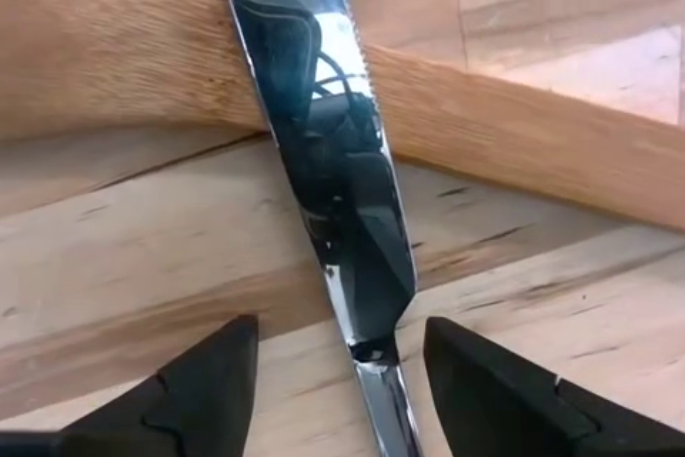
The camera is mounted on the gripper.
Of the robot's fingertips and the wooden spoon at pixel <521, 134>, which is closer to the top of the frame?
the wooden spoon at pixel <521, 134>
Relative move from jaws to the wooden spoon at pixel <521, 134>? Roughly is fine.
right 2 inches, up 2 inches and forward 0 inches
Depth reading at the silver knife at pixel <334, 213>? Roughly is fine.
4 inches
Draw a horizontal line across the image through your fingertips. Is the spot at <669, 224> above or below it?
above
